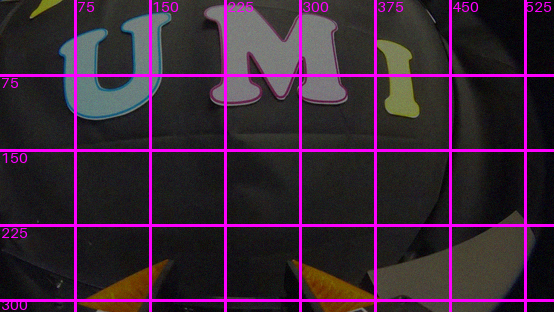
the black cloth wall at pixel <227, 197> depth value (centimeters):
52.4
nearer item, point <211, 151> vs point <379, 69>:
point <211, 151>
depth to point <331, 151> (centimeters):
57.6
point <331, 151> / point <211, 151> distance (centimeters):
31.2
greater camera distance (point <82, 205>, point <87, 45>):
point <82, 205>
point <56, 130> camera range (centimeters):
35.5
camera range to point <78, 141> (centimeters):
38.6
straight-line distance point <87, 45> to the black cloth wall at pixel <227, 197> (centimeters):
62.3
